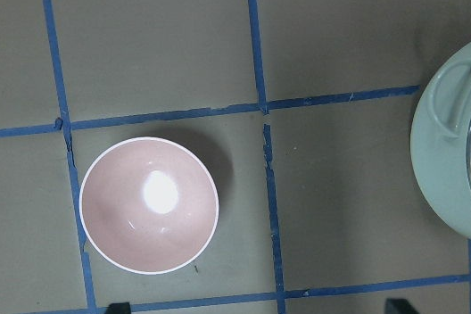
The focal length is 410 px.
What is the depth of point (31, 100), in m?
0.497
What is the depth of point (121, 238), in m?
0.488
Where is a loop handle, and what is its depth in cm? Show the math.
Position in the image: (448, 100)
Edge pixels: (437, 124), (464, 60)
Span in pixels = √((464 - 437)² + (124 - 60)²) = 69 px
True span ≈ 6.5 cm
Distance = focal length · true span / span in pixels = 410 · 6.5 / 69 = 38.6 cm
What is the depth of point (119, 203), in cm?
49.7
